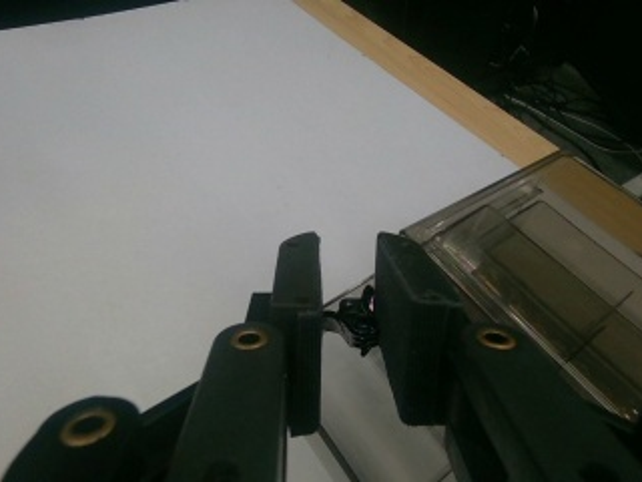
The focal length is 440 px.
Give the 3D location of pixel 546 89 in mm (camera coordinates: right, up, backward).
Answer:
(1021, 687, -2015)

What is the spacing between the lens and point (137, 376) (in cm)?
24.1

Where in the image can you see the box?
(558,302)

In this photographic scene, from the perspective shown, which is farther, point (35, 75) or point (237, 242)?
point (35, 75)

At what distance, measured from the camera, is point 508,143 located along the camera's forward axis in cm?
46.4

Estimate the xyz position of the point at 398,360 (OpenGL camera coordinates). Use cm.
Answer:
(1.4, -2.2, -7.9)

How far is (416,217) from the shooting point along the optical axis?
13.88 inches

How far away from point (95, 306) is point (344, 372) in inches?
6.24

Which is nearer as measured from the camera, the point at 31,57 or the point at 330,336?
the point at 330,336

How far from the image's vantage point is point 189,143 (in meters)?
0.37

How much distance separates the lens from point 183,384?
24.3cm

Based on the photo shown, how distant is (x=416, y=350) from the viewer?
7.5cm

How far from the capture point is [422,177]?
1.268 ft

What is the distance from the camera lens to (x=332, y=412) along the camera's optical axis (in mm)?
247

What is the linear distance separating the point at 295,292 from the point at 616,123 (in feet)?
6.88

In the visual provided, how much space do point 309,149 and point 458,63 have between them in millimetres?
1575

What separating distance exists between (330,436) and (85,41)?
461 mm

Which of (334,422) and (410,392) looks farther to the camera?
(334,422)
